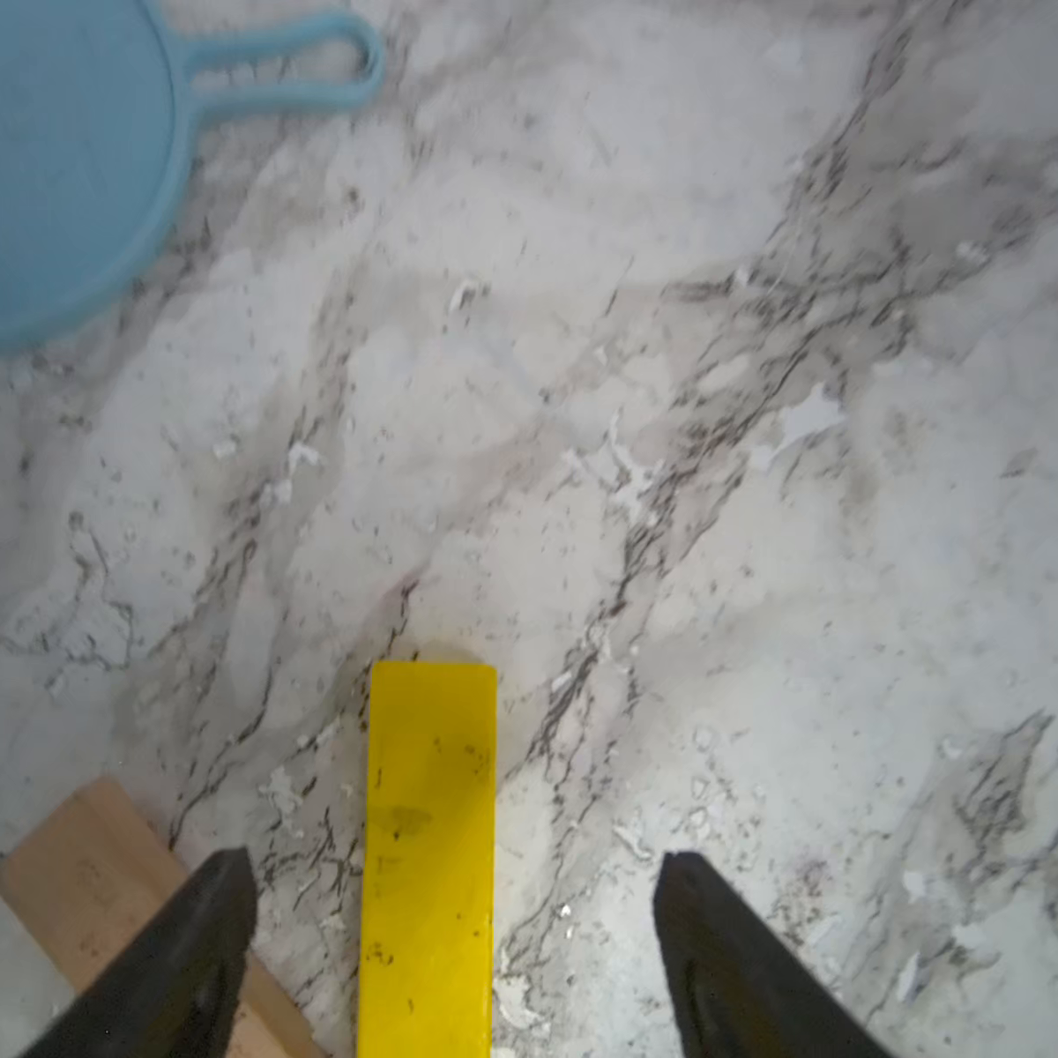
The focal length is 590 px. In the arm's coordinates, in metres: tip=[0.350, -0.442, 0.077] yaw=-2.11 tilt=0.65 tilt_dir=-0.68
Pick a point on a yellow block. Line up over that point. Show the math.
Yellow block: at (428, 853)
Going straight down, the gripper lands at: (432, 806)
Offset right in the picture ≈ 0.000 m
Offset up in the picture ≈ -0.009 m
Picture right, in the arm's axes = (cos(yaw), sin(yaw)) = (cos(-2.11), sin(-2.11)) = (-0.513, -0.858)
Picture up, in the arm's axes = (-sin(yaw), cos(yaw)) = (0.858, -0.513)
Move = offset right × picture right + offset up × picture up = 0.000 × (-0.513, -0.858) + (-0.009) × (0.858, -0.513) = (-0.008, 0.005) m
Target = tip + move = (0.350, -0.442) + (-0.008, 0.005) = (0.342, -0.437) m
Distance to move = √((-0.008)² + 0.005²) = 0.009 m
Lined up to begin with (within 0.02 m)? 0.009 < 0.02, so yes
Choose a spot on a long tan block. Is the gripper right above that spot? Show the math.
Long tan block: at (82, 880)
Going straight down, the gripper lands at: (432, 806)
Offset right in the picture ≈ -0.076 m
Offset up in the picture ≈ -0.013 m
Picture right, in the arm's axes = (cos(yaw), sin(yaw)) = (cos(-2.11), sin(-2.11)) = (-0.513, -0.858)
Picture up, in the arm's axes = (-sin(yaw), cos(yaw)) = (0.858, -0.513)
Move = offset right × picture right + offset up × picture up = -0.076 × (-0.513, -0.858) + (-0.013) × (0.858, -0.513) = (0.028, 0.072) m
Target = tip + move = (0.350, -0.442) + (0.028, 0.072) = (0.378, -0.370) m
Distance to move = √(0.028² + 0.072²) = 0.077 m
Lined up (within 0.02 m)? 0.077 ≥ 0.02, so no
